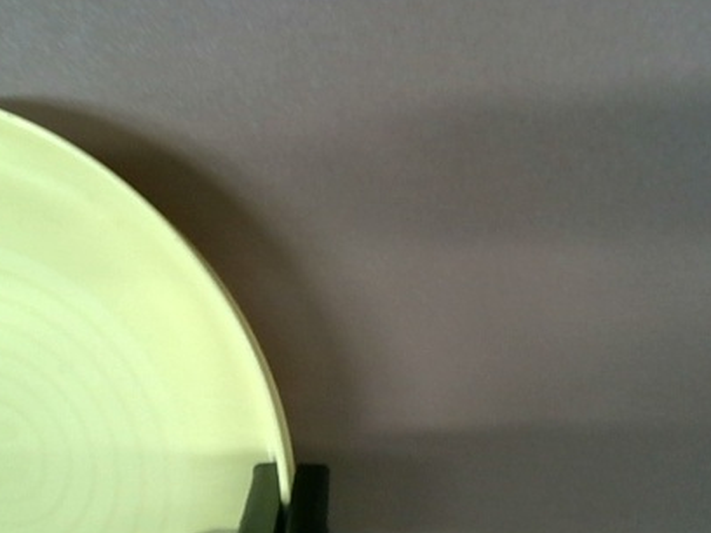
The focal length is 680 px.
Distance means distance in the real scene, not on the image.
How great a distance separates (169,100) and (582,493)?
5.31 inches

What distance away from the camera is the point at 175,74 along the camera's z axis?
5.83 inches

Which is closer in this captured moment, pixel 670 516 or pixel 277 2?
pixel 277 2

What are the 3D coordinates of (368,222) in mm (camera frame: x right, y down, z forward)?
(3, -10, 153)

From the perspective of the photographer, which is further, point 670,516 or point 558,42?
point 670,516

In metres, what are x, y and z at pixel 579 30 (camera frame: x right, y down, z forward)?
(0.046, -0.049, 0.139)

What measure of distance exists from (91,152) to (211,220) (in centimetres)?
3.2

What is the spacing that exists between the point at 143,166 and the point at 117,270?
0.082 ft

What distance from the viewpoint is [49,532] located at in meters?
0.174

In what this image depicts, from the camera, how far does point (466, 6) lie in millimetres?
139

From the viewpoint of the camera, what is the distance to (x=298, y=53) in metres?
0.145

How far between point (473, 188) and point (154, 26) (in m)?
0.078

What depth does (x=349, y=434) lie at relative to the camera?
0.546 feet

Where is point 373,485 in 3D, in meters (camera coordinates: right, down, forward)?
(0.004, 0.055, 0.169)

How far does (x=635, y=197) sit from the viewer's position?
5.75 inches

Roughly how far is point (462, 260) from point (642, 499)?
74 mm

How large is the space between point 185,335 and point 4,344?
47 millimetres

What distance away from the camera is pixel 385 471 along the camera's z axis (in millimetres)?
168

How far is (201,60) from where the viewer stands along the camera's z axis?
0.147 m

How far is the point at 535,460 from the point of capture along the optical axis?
6.45 inches
